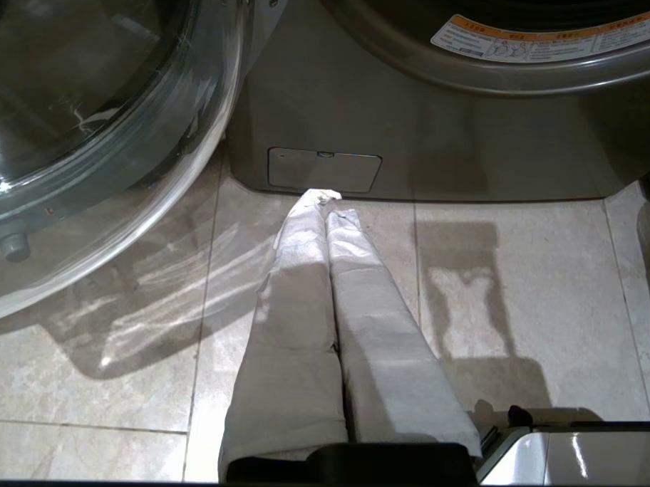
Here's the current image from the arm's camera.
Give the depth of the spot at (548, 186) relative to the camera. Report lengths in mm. around 765 millimetres
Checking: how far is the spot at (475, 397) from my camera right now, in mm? around 683 millimetres
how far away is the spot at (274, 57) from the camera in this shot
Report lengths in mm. around 477 millimetres
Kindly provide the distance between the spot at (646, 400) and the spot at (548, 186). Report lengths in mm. around 342 millimetres
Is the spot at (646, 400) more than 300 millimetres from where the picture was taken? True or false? true
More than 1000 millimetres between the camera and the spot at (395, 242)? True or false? false
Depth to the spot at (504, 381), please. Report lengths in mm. around 696 millimetres
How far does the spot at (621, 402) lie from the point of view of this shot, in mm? around 702 millimetres
